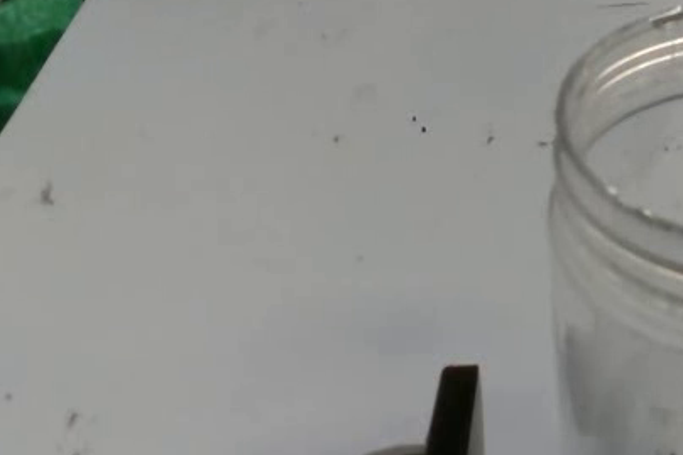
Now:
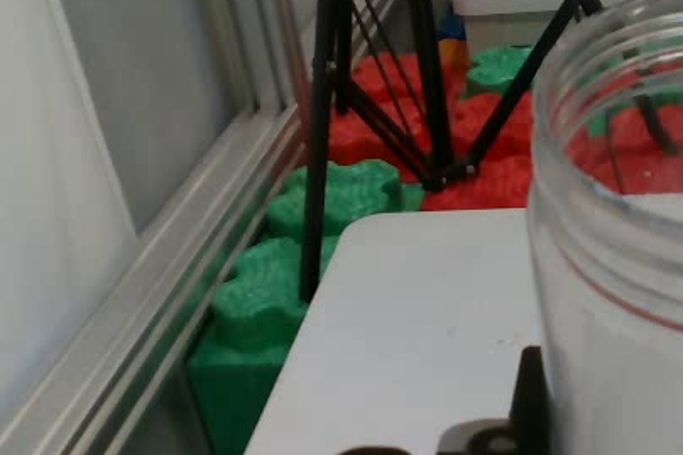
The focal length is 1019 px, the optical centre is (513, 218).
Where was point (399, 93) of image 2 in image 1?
out of view
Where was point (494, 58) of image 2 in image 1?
out of view
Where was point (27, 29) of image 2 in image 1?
out of view
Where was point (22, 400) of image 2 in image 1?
out of view
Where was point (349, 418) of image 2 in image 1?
[118, 130]
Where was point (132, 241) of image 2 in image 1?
out of view
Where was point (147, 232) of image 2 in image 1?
out of view
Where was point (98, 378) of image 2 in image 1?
out of view
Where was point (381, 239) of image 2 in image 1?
out of view
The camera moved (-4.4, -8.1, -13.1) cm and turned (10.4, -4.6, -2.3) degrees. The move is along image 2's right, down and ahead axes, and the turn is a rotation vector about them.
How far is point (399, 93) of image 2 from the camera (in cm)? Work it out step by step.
Match in image 1: out of view, so can't triangulate
Depth by eye ~ 120.8 cm
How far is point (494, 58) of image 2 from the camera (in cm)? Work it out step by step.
Match in image 1: out of view, so can't triangulate
Depth by eye ~ 127.4 cm
